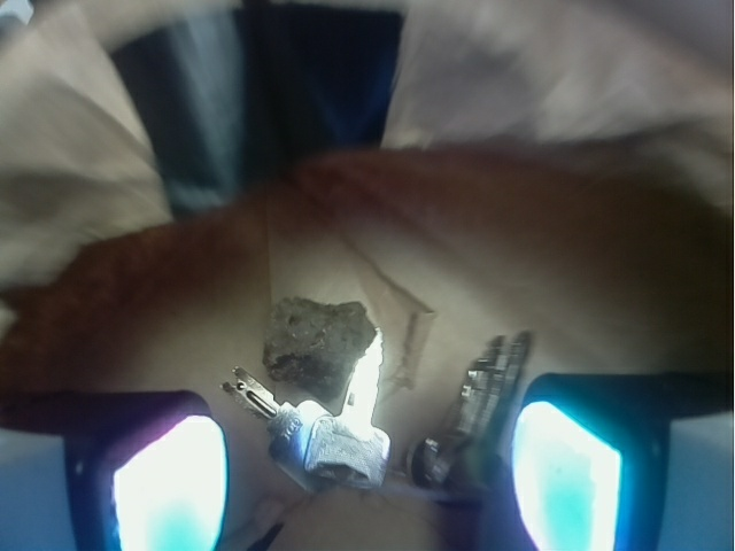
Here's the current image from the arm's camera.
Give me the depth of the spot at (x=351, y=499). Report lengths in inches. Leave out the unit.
4.7

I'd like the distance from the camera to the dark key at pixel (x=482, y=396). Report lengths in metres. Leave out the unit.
0.128

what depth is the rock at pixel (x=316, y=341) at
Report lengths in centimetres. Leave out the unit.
10.9

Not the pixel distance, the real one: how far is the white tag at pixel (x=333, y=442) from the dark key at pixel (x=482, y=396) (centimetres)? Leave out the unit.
5.3

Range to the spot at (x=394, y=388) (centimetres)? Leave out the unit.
12.8

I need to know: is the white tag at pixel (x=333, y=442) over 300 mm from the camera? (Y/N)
N

